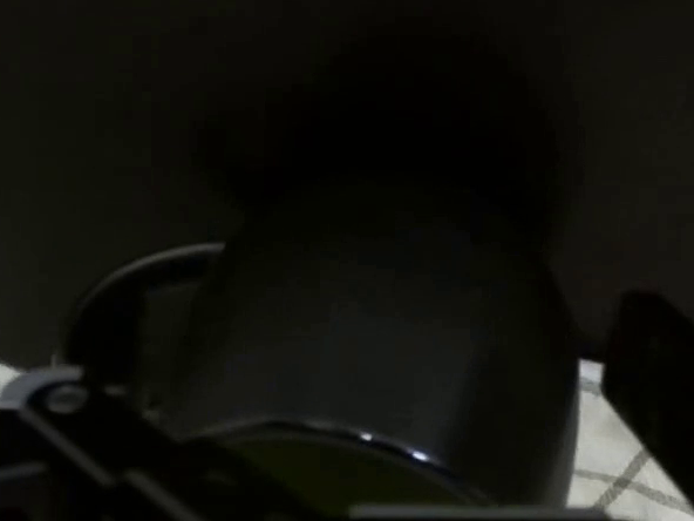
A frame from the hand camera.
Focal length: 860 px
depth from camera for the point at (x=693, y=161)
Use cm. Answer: From the viewpoint of this photo, the point at (x=693, y=161) is 24.2 centimetres away.
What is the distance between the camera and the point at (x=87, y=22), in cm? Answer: From the lens, the point at (x=87, y=22) is about 24.4 centimetres away.
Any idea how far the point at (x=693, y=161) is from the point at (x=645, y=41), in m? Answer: The segment joining the point at (x=693, y=161) and the point at (x=645, y=41) has a length of 0.037 metres.
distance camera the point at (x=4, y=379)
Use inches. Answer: Looking through the camera, the point at (x=4, y=379) is about 13.6 inches away.
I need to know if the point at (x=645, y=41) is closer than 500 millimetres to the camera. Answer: yes
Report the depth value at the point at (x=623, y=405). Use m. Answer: The range from the camera to the point at (x=623, y=405) is 0.167 metres.
